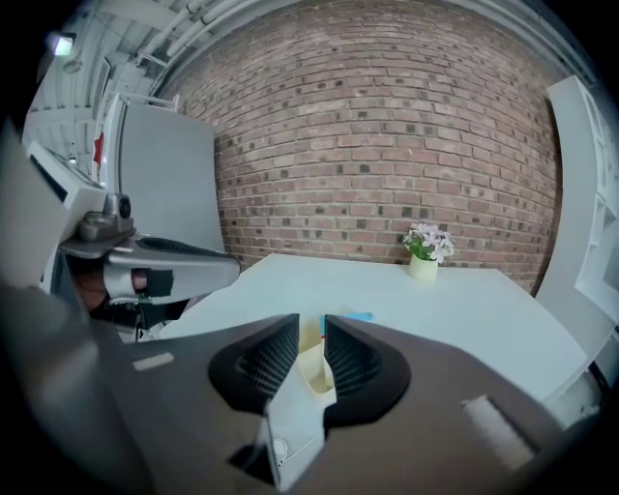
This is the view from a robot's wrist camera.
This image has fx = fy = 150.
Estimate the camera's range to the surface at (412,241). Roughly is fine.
Somewhere near 49 centimeters.
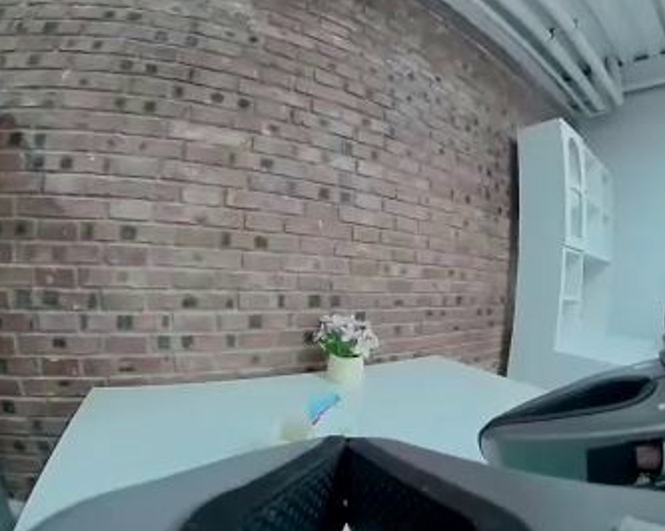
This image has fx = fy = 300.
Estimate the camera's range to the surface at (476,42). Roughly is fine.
Somewhere near 138 centimeters.
